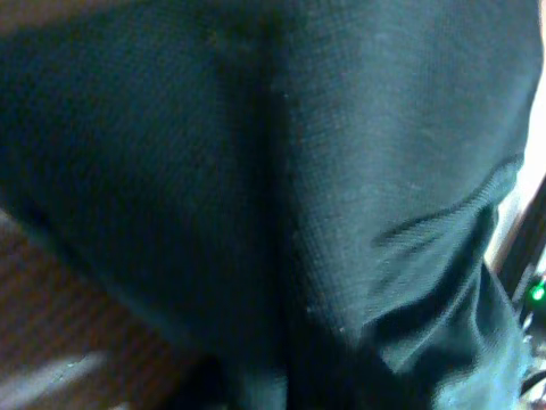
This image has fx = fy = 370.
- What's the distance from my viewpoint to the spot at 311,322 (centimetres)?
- 7.1 cm
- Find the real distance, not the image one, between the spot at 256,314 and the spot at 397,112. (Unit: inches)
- 2.1 in
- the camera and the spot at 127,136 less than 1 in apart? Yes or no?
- no
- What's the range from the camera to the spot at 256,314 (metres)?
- 0.073 m
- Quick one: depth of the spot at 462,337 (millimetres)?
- 109 mm
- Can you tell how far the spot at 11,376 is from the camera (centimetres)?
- 7.1 cm
